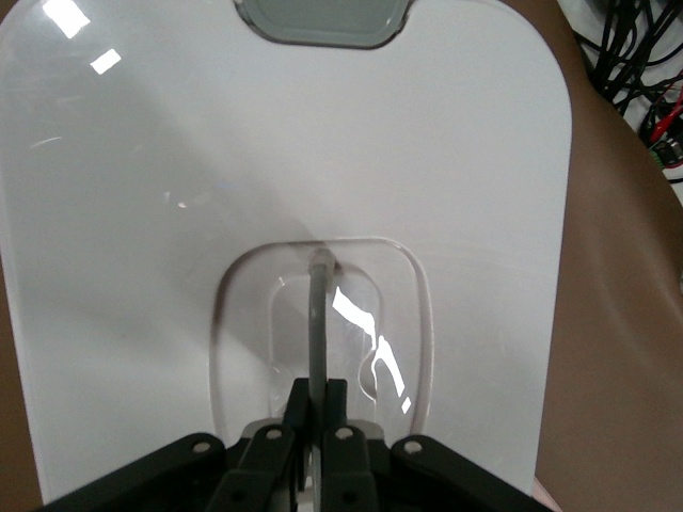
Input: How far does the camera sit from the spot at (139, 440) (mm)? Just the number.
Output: 186
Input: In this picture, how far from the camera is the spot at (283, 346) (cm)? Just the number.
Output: 19
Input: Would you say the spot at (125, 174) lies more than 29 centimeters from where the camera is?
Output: No
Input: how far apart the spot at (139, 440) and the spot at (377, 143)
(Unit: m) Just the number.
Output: 0.17
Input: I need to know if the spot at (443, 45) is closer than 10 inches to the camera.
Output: Yes
